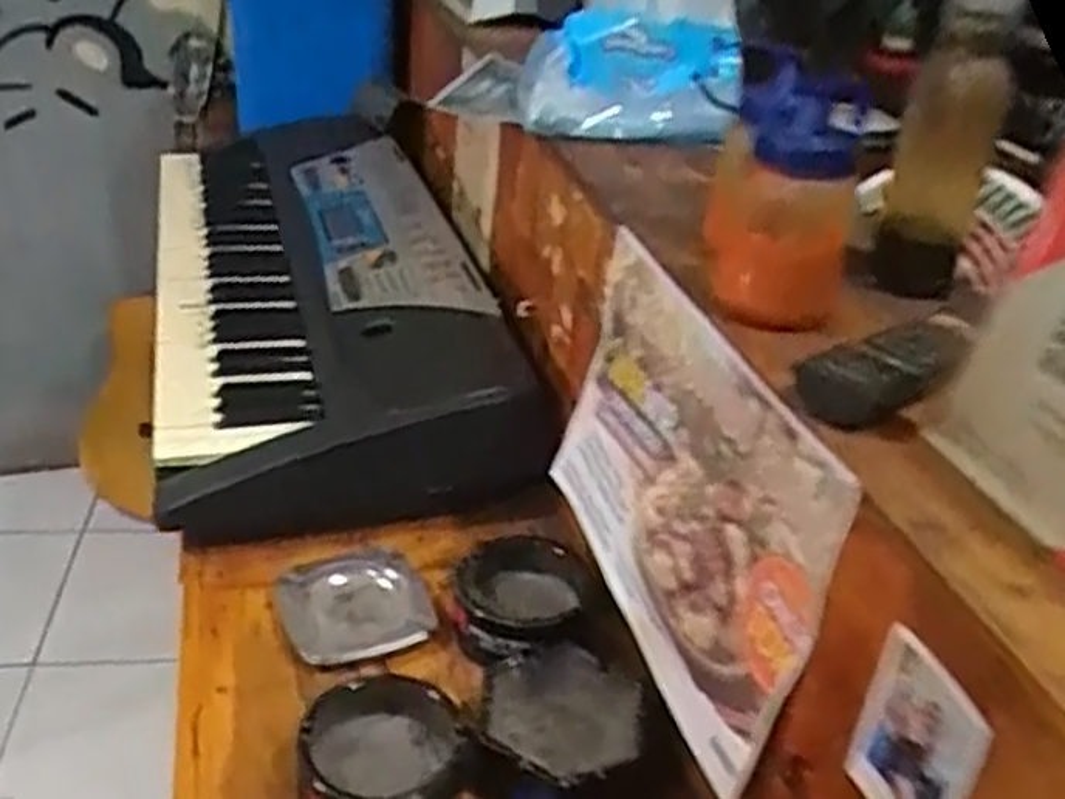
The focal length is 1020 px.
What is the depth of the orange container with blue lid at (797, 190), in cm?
60.9
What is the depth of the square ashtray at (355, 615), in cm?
78.3
